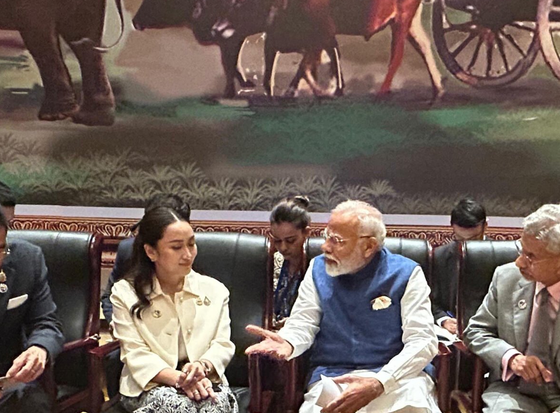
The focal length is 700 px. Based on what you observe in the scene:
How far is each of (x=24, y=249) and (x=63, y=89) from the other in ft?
6.09

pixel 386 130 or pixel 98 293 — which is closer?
pixel 98 293

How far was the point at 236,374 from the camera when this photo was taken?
300 cm

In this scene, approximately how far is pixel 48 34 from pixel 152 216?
2.17 meters

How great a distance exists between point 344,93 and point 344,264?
178 cm

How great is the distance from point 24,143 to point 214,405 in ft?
8.49

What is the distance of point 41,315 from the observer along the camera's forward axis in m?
2.77

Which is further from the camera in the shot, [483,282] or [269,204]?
[269,204]

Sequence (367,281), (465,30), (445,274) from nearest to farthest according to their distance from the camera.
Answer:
(367,281) < (445,274) < (465,30)

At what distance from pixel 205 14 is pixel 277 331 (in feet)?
7.11

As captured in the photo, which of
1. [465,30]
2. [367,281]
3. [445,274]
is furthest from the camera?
[465,30]

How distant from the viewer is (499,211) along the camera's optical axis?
4275 millimetres

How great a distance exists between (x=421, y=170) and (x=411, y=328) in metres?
1.79

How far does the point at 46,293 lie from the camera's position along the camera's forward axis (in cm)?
281

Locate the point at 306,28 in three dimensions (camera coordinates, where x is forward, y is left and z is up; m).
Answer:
(4.30, -0.16, 1.06)

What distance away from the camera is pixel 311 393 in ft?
8.46

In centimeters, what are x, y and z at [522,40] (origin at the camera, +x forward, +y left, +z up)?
(424, -146, 98)

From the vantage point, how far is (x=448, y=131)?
14.1ft

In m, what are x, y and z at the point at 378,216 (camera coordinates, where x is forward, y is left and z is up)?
(2.81, -0.40, -0.05)

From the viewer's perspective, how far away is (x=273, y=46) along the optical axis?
14.1 ft

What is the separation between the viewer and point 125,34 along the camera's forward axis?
433cm

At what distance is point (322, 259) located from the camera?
2.90 meters

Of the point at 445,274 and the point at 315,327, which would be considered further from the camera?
the point at 445,274
